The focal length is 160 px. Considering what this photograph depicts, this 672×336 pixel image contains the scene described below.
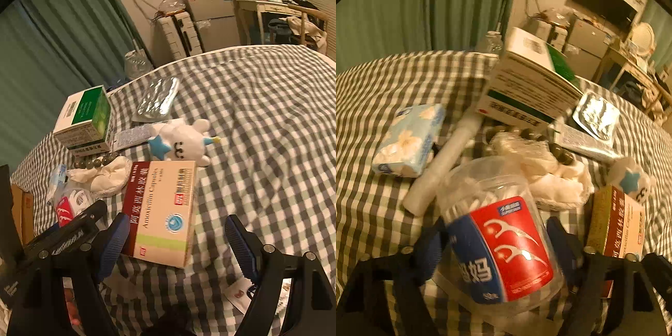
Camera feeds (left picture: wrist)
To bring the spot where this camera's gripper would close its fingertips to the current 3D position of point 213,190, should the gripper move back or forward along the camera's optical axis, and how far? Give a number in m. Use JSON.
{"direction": "forward", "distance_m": 0.029}

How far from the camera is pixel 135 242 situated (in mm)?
133

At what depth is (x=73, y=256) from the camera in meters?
0.063

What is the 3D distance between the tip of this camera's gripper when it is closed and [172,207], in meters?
0.011

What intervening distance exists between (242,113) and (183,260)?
0.573 feet

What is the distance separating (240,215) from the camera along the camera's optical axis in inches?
5.20

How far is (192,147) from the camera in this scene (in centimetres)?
15.1

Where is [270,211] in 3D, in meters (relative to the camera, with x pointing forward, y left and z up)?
(0.126, -0.097, -0.041)

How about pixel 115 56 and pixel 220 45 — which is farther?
pixel 115 56

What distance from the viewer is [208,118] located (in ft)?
0.638

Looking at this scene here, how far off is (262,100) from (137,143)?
18.2cm

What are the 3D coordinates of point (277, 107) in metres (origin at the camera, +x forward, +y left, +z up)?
(0.164, -0.143, 0.082)

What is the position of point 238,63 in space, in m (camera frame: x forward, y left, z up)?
(0.197, -0.110, 0.170)

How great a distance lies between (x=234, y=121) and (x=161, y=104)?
10.5 centimetres

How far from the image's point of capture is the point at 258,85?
185 millimetres

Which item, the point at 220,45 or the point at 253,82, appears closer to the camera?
the point at 253,82

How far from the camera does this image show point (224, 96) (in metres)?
0.195

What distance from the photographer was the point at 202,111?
20.0 cm

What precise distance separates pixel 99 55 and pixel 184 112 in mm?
1828

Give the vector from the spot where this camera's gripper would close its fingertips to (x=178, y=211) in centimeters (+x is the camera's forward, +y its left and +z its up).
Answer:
(0.5, 0.0, 0.4)

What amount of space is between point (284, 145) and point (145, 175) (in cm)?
15.4

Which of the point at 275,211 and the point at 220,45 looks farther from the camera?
the point at 220,45

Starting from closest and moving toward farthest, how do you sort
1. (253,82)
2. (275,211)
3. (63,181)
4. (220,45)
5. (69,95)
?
(275,211)
(253,82)
(63,181)
(220,45)
(69,95)

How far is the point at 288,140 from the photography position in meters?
0.139

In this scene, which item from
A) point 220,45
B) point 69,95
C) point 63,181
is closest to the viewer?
point 63,181

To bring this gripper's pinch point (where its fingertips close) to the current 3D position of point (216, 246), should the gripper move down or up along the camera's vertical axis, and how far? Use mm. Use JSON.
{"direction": "down", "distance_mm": 31}

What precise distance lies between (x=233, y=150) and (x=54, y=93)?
170.2 centimetres
